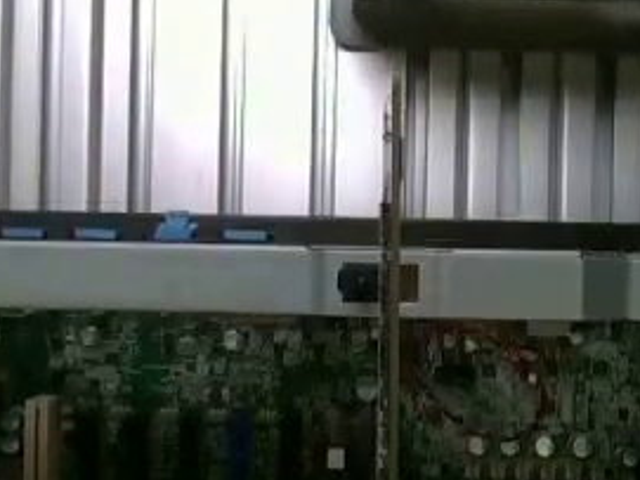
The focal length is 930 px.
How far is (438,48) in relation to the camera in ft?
1.305

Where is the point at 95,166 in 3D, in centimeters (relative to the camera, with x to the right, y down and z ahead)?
(-9.5, -3.1, 39.6)

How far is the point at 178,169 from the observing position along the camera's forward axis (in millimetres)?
396

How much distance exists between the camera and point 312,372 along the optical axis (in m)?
0.377

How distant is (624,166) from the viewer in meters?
0.393

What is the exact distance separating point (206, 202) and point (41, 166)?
72 millimetres

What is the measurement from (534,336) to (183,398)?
0.145 meters

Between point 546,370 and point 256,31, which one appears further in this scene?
point 256,31

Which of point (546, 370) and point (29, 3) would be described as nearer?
point (546, 370)

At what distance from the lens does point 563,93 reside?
396mm

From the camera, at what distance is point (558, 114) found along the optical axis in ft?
1.296

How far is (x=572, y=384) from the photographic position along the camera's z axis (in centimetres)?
37.5

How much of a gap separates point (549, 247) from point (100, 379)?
0.190 meters

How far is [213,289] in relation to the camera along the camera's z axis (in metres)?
0.228

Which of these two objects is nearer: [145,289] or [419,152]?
[145,289]

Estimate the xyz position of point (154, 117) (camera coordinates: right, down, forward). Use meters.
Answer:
(-0.070, -0.052, 0.398)

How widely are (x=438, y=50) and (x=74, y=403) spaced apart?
211mm
